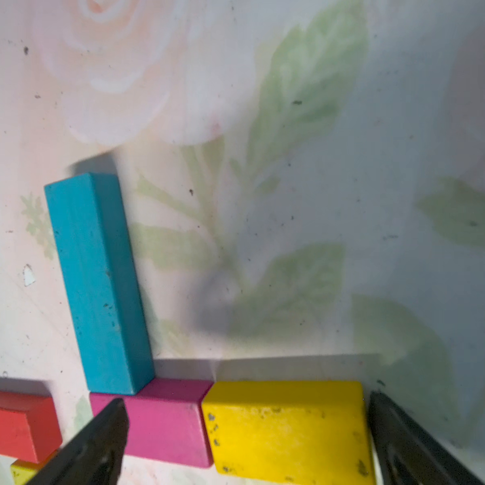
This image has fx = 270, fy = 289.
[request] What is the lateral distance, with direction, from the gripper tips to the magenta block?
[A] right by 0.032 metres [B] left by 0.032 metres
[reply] [B] left by 0.032 metres
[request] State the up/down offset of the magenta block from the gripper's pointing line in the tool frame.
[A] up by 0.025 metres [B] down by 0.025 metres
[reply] [B] down by 0.025 metres
